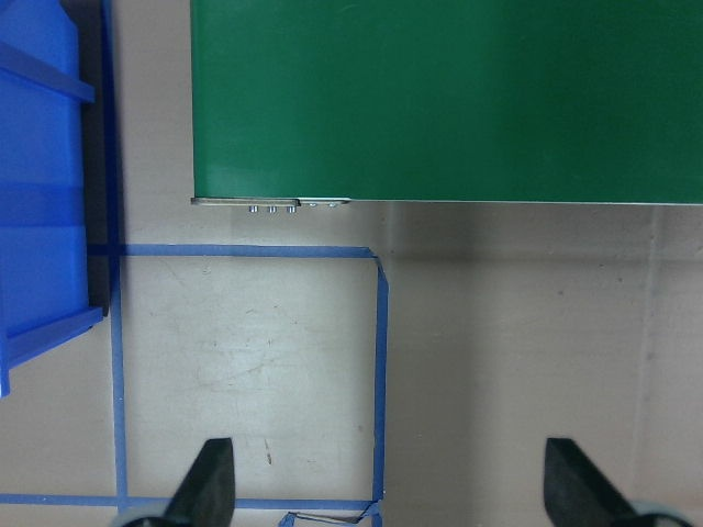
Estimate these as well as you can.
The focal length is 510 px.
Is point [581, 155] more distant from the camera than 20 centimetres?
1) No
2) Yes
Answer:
2
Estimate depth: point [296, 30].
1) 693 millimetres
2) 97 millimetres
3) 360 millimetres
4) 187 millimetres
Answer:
3
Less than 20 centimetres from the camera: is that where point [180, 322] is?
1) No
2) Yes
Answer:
1
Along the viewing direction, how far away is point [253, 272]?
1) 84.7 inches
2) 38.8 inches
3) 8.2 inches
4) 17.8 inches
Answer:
4
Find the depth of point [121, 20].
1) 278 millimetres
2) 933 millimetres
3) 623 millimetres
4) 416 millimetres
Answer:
4
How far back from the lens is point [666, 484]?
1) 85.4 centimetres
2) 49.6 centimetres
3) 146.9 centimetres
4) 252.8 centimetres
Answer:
2
